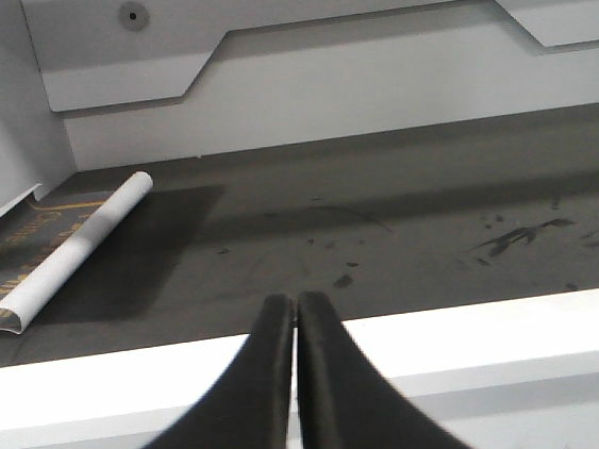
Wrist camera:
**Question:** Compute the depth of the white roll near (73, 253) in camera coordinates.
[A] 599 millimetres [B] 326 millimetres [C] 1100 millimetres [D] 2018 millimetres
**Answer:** [A]

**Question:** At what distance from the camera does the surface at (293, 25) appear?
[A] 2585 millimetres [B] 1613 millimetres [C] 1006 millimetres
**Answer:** [C]

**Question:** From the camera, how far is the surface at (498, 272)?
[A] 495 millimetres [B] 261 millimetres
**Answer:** [A]

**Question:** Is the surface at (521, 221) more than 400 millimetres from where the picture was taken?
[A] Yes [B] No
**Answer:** [A]

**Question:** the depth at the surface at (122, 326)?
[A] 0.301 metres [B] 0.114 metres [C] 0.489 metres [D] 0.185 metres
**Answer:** [C]

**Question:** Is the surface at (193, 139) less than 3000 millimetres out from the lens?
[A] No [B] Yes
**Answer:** [B]

